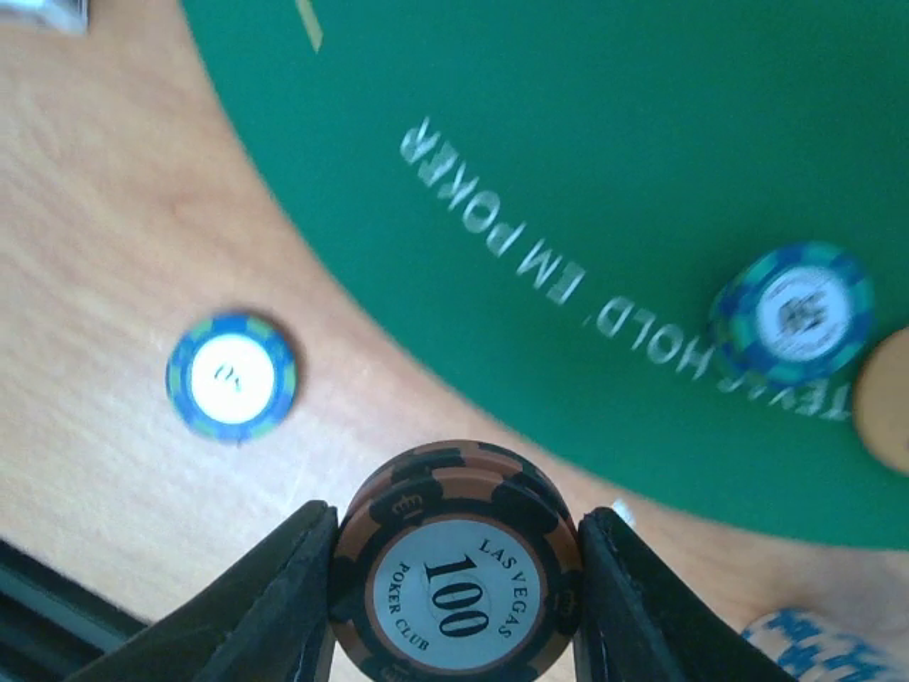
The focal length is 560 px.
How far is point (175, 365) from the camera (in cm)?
17.3
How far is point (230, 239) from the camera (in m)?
0.176
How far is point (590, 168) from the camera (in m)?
0.172
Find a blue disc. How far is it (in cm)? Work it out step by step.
Position in the image: (232, 365)
Edge pixels: (166, 377), (296, 377)
Size in the image = 296 − 166 = 130 px
Real size ≈ 4.1 cm
Depth = focal length × real size / size in the image = 560 × 4.1 / 130 = 17.7 cm
